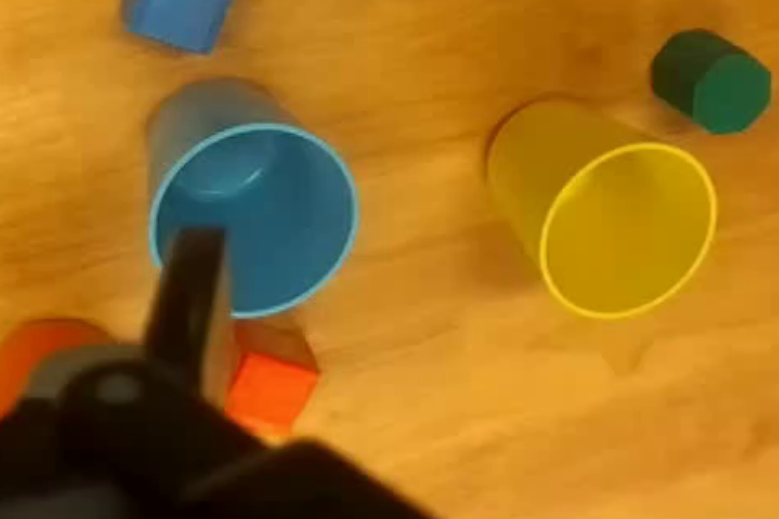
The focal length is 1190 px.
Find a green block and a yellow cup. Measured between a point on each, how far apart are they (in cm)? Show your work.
Green block: at (709, 80), depth: about 51.9 cm
Yellow cup: at (609, 207), depth: about 54.4 cm
Difference in the image plane: about 6.8 cm
Depth difference = 54.4 - 51.9 = 2.5 cm
Straight-line distance = sqrt(difference in the image plane^2 + depth difference^2) = sqrt(6.8^2 + 2.5^2) = 7.2 cm
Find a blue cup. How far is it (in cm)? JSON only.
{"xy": [246, 174], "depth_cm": 51.5}
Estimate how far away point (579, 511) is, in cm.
64.4
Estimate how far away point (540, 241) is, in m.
0.473
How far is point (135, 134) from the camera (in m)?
0.500
